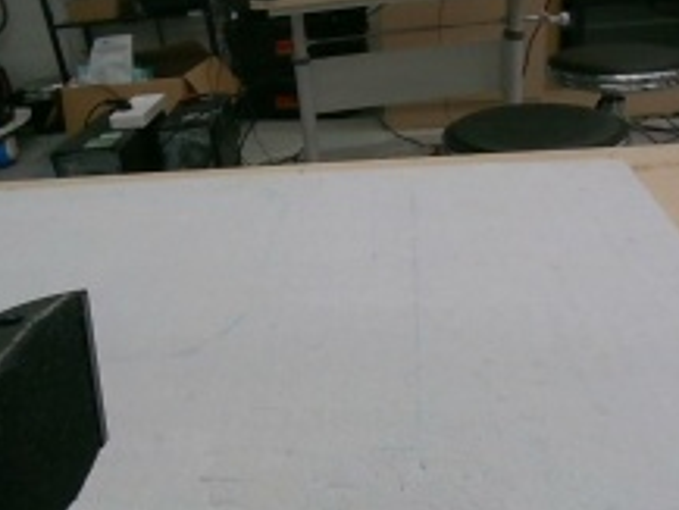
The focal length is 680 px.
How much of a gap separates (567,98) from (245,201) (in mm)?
2338

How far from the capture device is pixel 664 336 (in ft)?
0.800

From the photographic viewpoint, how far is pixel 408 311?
0.275 meters

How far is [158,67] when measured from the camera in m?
2.803

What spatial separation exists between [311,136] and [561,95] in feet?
3.467

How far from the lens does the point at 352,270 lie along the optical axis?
12.25 inches

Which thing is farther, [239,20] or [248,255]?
[239,20]

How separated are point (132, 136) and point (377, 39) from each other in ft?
4.100

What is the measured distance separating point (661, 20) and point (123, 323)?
273.1 cm

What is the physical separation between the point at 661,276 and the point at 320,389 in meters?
0.152

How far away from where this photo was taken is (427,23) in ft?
8.393

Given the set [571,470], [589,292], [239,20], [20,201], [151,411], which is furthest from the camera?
[239,20]

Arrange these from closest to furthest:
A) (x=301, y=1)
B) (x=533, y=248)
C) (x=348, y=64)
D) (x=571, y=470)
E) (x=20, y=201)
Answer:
(x=571, y=470)
(x=533, y=248)
(x=20, y=201)
(x=301, y=1)
(x=348, y=64)

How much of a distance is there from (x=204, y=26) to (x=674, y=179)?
290.9 cm

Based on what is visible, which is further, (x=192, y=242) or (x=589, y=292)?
(x=192, y=242)

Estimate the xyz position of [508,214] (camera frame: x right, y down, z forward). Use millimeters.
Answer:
(86, -20, 349)

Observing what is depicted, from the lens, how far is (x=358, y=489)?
191mm

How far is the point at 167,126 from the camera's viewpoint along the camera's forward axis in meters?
1.801

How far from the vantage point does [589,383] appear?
0.224 m

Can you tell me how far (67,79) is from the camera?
3158mm

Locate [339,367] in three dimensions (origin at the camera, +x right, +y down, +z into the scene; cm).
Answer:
(0.0, 4.1, 24.5)

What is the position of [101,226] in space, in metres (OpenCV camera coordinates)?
(-0.134, -0.016, 0.385)

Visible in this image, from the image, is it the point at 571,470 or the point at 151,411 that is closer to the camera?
the point at 571,470
